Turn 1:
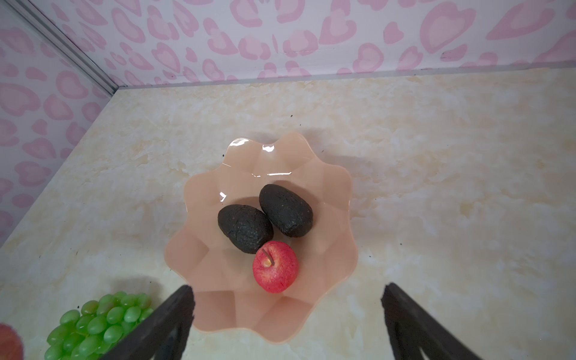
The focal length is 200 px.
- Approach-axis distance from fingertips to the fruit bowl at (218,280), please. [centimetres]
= 12.1
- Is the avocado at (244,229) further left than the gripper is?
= yes
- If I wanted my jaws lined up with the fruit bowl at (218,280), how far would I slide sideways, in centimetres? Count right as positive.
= -8.7
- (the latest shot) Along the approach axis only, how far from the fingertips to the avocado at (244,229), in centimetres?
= 14.3
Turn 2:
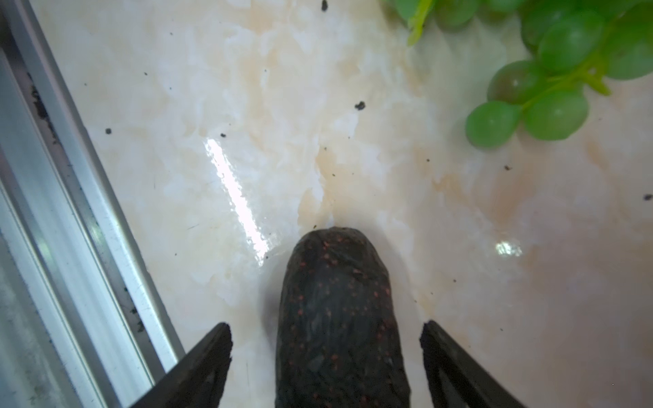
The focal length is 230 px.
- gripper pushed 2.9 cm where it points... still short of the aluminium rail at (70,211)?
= yes
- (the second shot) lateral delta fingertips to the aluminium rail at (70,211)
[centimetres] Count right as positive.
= -13.0
